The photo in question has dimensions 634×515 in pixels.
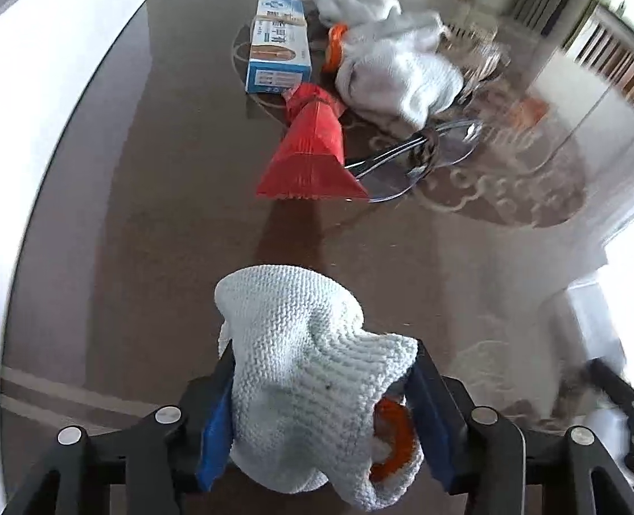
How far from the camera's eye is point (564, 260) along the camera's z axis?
0.202 m

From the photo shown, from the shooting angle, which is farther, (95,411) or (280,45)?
(280,45)

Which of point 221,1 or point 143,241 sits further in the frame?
point 221,1

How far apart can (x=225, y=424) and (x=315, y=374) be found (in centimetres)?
2.9

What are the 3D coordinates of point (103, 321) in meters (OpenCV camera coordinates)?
(-0.093, 0.028, 0.131)

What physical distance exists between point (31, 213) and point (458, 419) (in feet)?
0.705

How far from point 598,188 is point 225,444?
378mm

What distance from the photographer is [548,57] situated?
43.7cm

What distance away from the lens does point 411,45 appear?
0.214 m

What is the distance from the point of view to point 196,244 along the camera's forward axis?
0.516ft

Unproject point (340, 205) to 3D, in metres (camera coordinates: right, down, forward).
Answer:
(0.012, -0.028, 0.183)

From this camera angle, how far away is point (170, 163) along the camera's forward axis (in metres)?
0.176

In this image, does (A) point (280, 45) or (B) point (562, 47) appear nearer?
(A) point (280, 45)

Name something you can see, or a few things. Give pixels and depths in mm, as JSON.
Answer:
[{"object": "blue-and-white cardboard box", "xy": [277, 46], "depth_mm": 209}, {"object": "orange cuff", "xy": [400, 440], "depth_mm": 90}, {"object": "red pleated paper packet", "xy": [311, 154], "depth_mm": 139}]

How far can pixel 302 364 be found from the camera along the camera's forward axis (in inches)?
3.82

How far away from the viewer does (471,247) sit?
0.188 metres

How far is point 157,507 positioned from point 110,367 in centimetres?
9.4

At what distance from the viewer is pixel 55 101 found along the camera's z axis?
155 mm
